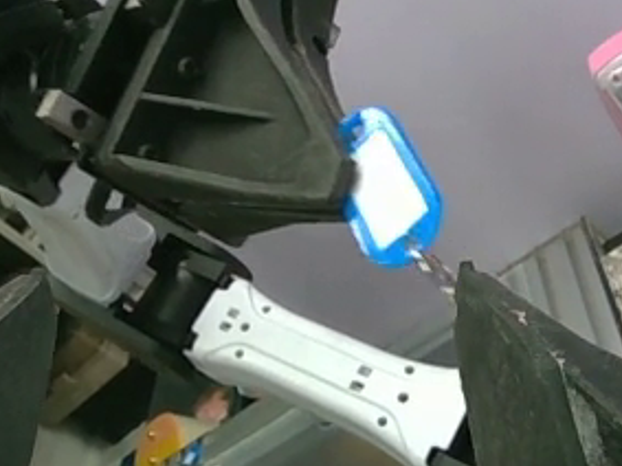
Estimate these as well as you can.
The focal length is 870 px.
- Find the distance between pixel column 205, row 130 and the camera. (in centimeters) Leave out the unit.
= 24.7
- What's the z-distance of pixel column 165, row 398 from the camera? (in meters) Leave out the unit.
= 2.611
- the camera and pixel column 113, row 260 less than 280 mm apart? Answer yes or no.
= No.
